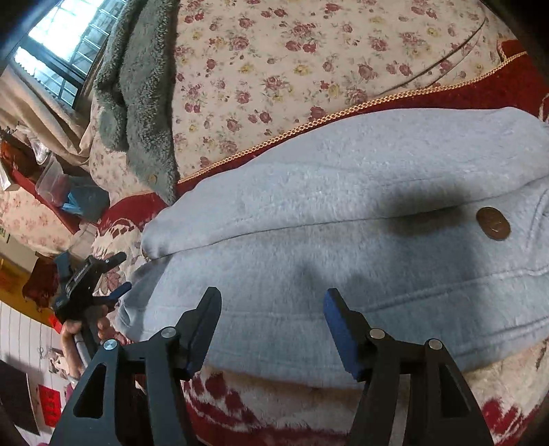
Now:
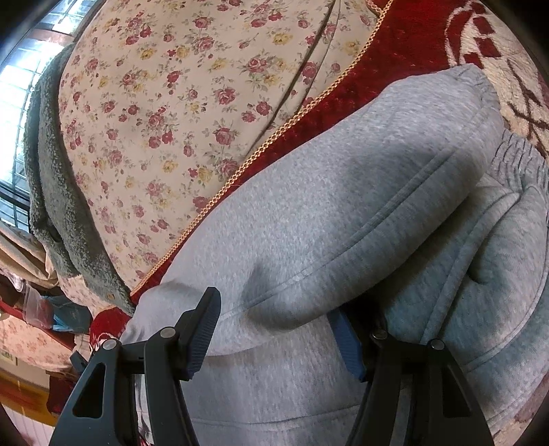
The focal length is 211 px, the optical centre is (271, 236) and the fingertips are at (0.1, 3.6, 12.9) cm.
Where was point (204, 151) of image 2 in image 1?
[343, 73]
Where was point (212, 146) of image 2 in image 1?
[353, 73]
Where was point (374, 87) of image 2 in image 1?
[485, 103]
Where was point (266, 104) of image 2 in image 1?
[408, 68]
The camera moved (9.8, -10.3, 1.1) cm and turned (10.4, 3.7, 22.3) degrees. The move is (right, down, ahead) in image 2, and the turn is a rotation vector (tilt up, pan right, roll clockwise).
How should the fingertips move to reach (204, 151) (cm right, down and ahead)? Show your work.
Match in image 1: (343, 73)
Lens distortion: too large to triangulate
Depth ~ 28.1 cm
Right of the camera ~ -9.8 cm
Down from the camera ~ -12.5 cm
From the fingertips = (right, down, depth) - fingertips = (-9.8, -12.5, 28.1) - (0.1, 3.6, 12.9) = (-9.9, -16.1, 15.2) cm
If I closed now, would that point be between the fingertips? no
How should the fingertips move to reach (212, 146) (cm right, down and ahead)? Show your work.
Match in image 1: (353, 73)
Lens distortion: too large to triangulate
Depth ~ 27.7 cm
Right of the camera ~ -8.4 cm
Down from the camera ~ -13.0 cm
From the fingertips = (right, down, depth) - fingertips = (-8.4, -13.0, 27.7) - (0.1, 3.6, 12.9) = (-8.5, -16.6, 14.8) cm
If I closed now, would that point be between the fingertips? no
